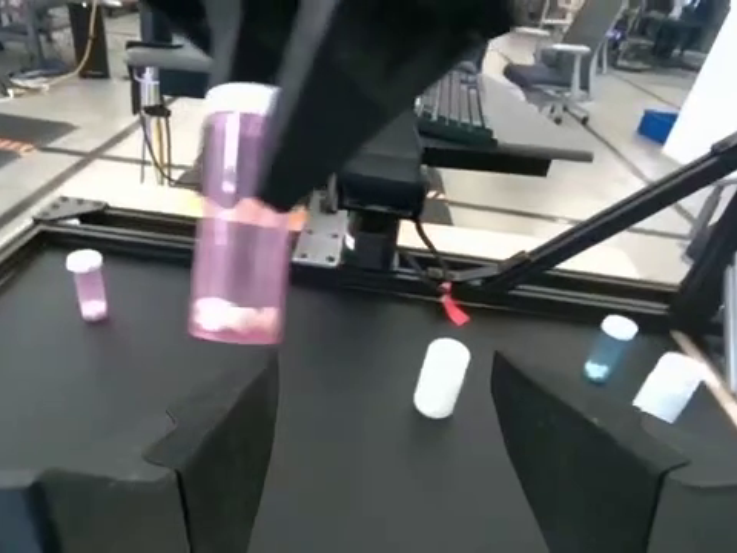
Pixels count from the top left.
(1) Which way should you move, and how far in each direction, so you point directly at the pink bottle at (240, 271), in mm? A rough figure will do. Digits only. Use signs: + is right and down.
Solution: -35, -16
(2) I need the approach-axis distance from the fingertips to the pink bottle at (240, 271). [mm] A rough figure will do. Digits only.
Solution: 20
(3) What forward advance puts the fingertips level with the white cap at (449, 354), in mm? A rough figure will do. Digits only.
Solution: 239
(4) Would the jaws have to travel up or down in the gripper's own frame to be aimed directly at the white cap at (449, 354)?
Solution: down
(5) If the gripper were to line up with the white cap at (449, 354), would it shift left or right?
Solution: right
